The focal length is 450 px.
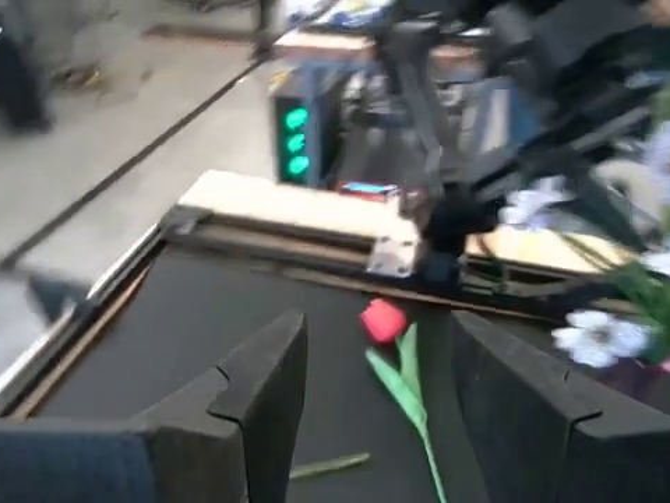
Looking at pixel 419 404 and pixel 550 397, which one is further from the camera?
pixel 419 404

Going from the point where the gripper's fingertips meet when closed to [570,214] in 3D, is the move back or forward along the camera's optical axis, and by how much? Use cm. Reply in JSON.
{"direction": "forward", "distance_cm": 17.8}

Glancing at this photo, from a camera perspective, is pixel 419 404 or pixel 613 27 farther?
pixel 419 404

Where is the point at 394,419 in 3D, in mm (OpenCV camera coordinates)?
(55, 157, 418)

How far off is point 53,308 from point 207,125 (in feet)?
8.924

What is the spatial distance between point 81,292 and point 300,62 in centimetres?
120.5

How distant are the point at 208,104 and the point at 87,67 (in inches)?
54.23

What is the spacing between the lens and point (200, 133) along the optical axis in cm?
293.1

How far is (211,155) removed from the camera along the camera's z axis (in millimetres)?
2695

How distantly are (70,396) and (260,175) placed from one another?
2159 millimetres

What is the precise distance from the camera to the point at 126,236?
2.087m

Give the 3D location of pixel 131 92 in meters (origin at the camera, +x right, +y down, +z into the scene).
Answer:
(-1.547, -1.208, 3.462)

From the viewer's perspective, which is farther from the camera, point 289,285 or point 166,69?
point 166,69

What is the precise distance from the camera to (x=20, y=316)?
1697 mm

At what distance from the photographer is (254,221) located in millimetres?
639

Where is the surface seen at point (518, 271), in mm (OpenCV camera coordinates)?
(225, 25, 550)

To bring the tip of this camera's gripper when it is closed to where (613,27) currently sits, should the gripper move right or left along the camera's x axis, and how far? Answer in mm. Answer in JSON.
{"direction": "right", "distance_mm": 134}

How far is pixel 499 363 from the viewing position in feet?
0.253

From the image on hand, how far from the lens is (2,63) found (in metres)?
2.657

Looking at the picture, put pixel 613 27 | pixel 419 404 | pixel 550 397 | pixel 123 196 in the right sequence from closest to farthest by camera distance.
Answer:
pixel 550 397 → pixel 613 27 → pixel 419 404 → pixel 123 196

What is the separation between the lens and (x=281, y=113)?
207.3 centimetres

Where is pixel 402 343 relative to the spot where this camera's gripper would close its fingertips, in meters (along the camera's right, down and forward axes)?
(0.059, 0.075, 0.362)

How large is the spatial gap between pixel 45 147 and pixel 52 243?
1.058 metres

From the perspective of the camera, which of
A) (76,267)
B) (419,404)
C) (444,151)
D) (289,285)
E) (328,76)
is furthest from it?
(76,267)

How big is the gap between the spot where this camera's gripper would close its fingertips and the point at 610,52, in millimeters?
243

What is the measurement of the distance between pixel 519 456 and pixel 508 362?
0.048 feet

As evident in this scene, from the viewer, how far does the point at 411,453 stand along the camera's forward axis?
393 millimetres
